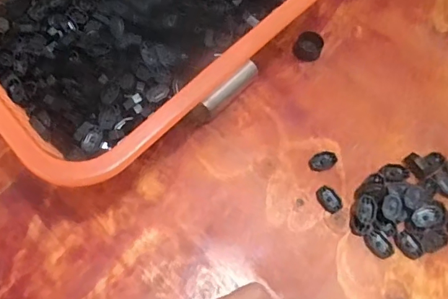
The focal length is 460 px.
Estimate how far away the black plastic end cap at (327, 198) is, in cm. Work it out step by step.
Edges: (319, 187), (339, 211)
Physical size ≈ 2.5 cm
Size in the image = √((339 − 319)² + (211 − 187)²) = 31 px
Depth = focal length × physical size ÷ size in the image = 460 × 2.5 ÷ 31 = 37.1 cm
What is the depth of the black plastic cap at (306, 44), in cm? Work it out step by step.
Edges: (292, 46), (324, 46)
Physical size ≈ 3.0 cm
Size in the image = 324 − 292 = 32 px
Depth = focal length × physical size ÷ size in the image = 460 × 3.0 ÷ 32 = 43.1 cm
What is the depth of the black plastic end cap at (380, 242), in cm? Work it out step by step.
Edges: (368, 232), (389, 257)
Physical size ≈ 2.5 cm
Size in the image = √((389 − 368)² + (257 − 232)²) = 33 px
Depth = focal length × physical size ÷ size in the image = 460 × 2.5 ÷ 33 = 34.8 cm
